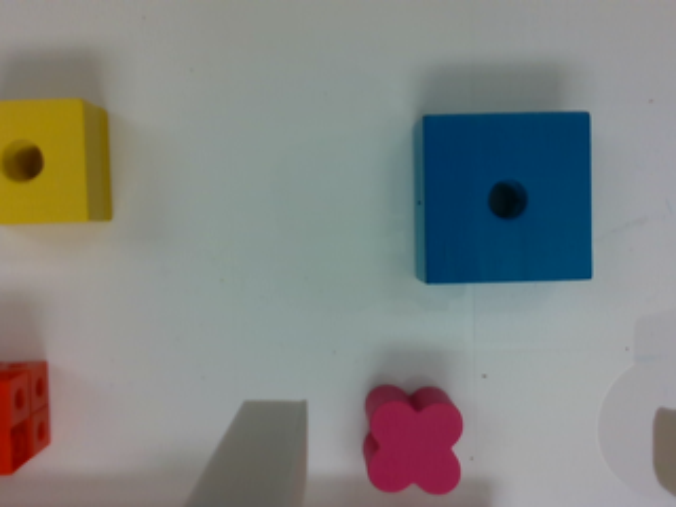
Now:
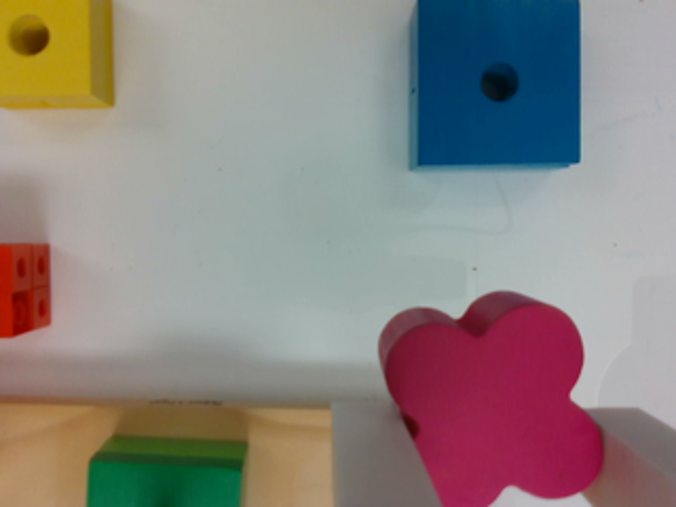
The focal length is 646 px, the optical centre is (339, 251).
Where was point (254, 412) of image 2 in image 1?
out of view
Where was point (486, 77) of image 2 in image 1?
[494, 190]
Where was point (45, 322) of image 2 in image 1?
[44, 443]
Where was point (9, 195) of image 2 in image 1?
[5, 312]
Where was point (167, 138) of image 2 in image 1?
[167, 250]
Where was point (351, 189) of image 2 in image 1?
[356, 297]
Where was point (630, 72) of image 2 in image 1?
[640, 175]
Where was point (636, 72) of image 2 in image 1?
[647, 175]
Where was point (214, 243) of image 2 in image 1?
[216, 357]
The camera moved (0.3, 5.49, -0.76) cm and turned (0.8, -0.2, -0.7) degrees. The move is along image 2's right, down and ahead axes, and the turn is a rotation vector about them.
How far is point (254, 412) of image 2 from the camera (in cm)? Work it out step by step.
In image 1: out of view, so can't triangulate
Depth ≈ 28.7 cm
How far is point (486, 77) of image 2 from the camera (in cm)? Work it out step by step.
In image 1: (494, 190)
Lens distortion: small
Without the rotation = (494, 190) rotated by (-0.8, 0.2, 0.7) degrees = (497, 201)
Parallax in y = 201 - 77 = 124 px
Pixels from centre = 201 - 251 = -50 px
Depth = (focal length · move down - pixels from centre · move ahead) / parallax = (646 · 5.49 - (-50) · (-0.76)) / 124 = (3546.54 - 38) / 124 = 3508.54 / 124 = 28.3 cm
